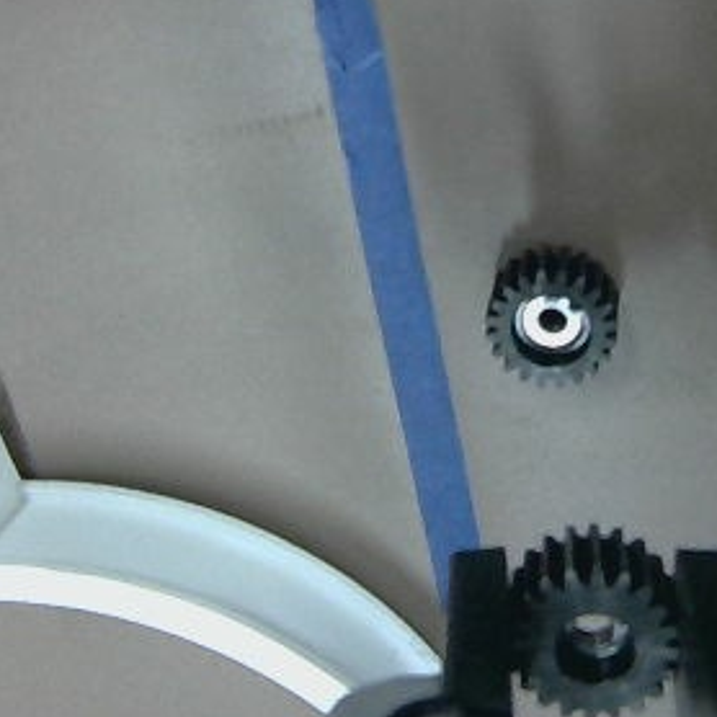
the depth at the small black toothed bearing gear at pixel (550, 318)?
Estimated at 19.8 centimetres.
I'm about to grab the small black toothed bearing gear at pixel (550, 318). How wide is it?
It's about 2.1 centimetres across.
